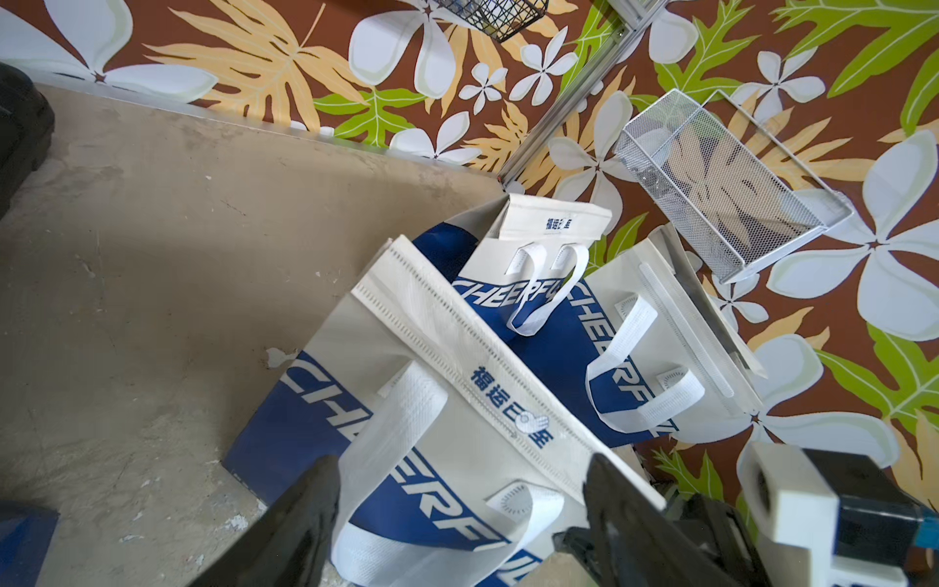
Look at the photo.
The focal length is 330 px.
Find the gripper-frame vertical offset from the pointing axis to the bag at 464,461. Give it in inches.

The gripper's vertical error to the bag at 464,461, expressed in its own frame, is 2.8 inches down.

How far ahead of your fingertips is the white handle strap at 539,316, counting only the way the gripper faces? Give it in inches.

11.4 inches.

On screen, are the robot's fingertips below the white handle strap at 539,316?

Yes.

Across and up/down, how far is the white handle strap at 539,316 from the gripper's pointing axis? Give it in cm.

It's 9.2 centimeters right and 12.7 centimeters down in the gripper's frame.

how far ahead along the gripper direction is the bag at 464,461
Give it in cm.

I'd say 5.7 centimeters.

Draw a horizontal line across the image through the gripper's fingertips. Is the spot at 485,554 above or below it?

The spot at 485,554 appears below the gripper's fingertips in the image.

